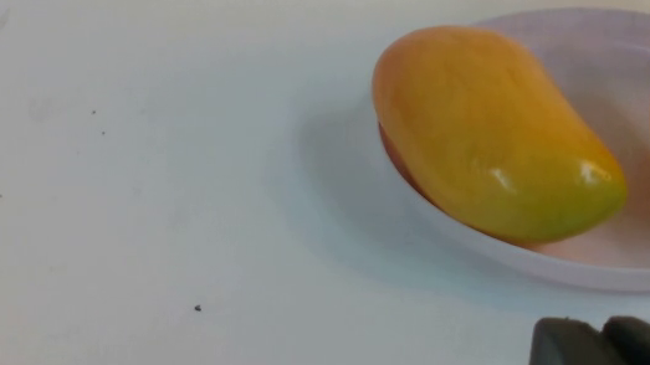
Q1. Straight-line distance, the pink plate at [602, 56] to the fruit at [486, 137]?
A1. 155 millimetres

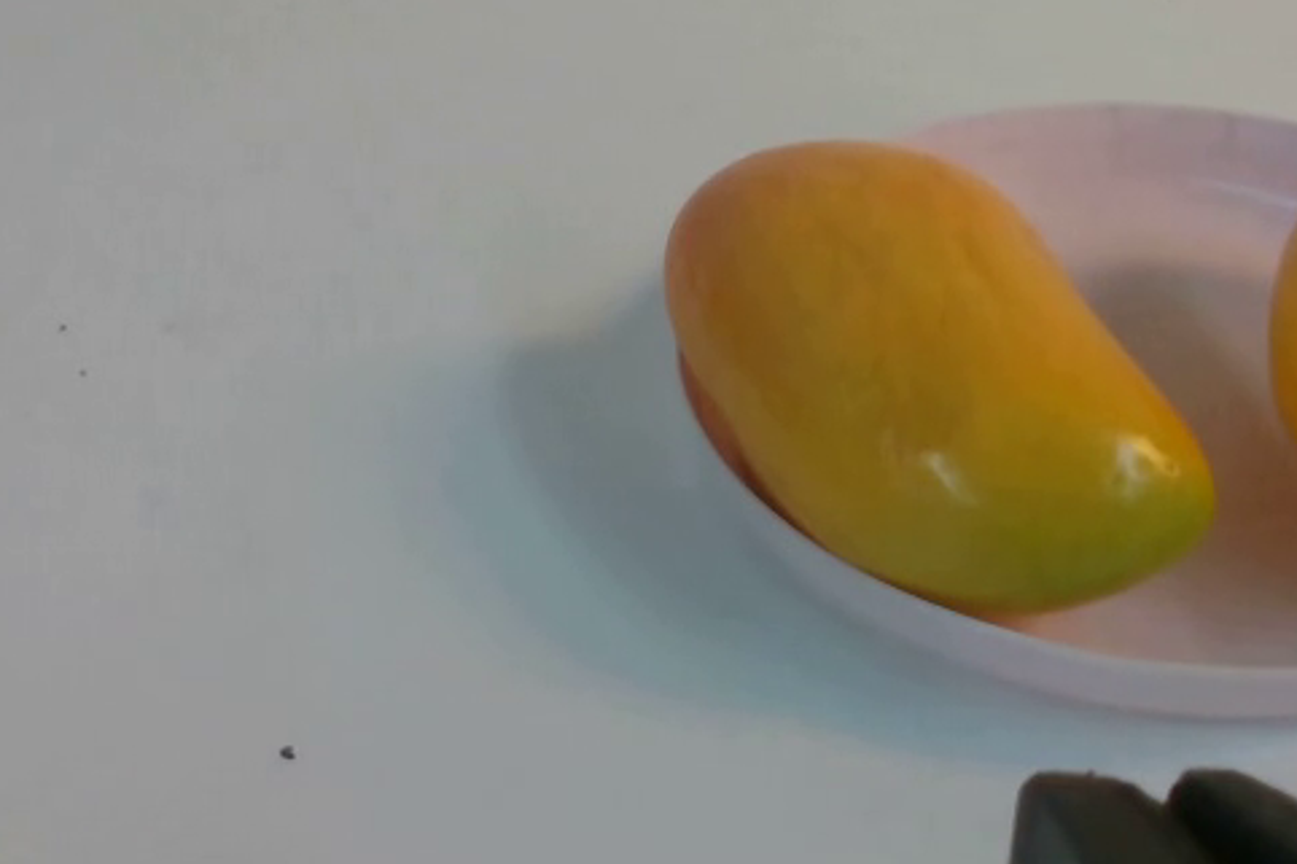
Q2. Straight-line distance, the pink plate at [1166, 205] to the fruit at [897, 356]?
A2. 152 millimetres

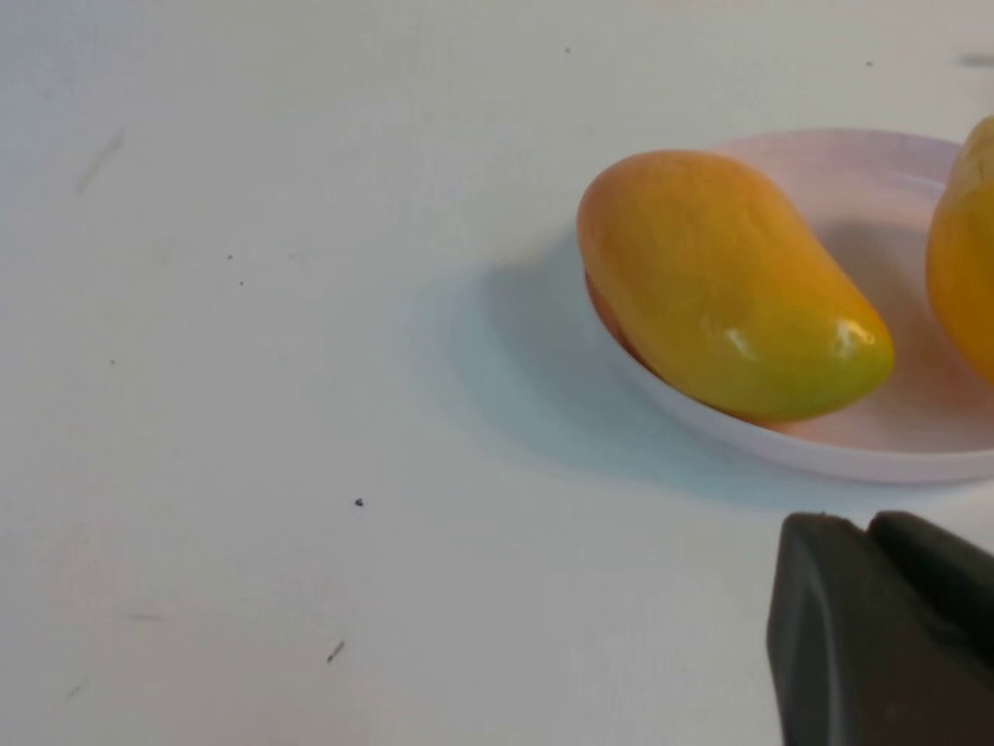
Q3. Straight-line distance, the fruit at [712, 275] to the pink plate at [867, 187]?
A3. 153 millimetres

